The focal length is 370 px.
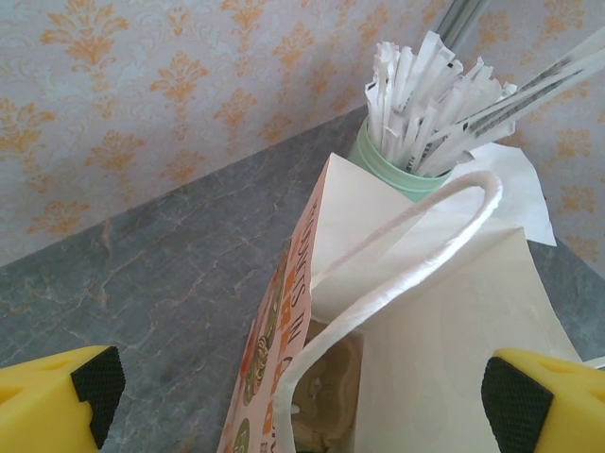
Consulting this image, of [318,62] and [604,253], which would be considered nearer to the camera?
[318,62]

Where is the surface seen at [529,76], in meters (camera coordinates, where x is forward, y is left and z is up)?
(0.579, -0.365, 0.237)

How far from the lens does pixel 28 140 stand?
0.294 metres

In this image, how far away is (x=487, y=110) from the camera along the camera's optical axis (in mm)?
303

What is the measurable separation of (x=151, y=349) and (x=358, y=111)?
0.492m

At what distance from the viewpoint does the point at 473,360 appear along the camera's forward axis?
7.57 inches

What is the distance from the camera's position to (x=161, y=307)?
391 millimetres

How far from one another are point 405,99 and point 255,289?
10.20 inches

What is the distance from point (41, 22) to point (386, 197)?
24.8 centimetres

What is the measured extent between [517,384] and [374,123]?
305 mm

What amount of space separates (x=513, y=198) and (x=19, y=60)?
58.2 centimetres

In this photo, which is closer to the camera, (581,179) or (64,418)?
(64,418)

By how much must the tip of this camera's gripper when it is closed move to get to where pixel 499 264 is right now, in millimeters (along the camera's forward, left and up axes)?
(94, -101, 16)

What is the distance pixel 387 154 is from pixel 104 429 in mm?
325

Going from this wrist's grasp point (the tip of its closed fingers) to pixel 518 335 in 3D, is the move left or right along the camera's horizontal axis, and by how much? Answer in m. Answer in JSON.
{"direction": "right", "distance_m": 0.099}

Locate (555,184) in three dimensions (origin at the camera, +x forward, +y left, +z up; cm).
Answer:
(62.2, -43.5, 7.3)

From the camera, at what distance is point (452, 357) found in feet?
0.679

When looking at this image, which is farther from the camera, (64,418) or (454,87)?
(454,87)

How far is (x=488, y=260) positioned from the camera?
195mm

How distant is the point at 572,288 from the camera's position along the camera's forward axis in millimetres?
547

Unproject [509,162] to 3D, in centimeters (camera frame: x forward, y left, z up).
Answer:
(58.4, -33.5, 10.2)

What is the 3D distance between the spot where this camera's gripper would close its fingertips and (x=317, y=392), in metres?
0.295

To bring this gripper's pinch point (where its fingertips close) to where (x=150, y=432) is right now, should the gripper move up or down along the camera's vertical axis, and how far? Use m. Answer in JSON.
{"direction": "down", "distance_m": 0.150}

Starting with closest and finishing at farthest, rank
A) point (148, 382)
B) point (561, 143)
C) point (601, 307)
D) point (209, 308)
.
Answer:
point (148, 382)
point (209, 308)
point (601, 307)
point (561, 143)

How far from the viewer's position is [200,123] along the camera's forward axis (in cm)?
41.4

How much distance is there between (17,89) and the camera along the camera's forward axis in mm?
260

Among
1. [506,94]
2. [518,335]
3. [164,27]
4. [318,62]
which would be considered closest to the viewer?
[518,335]
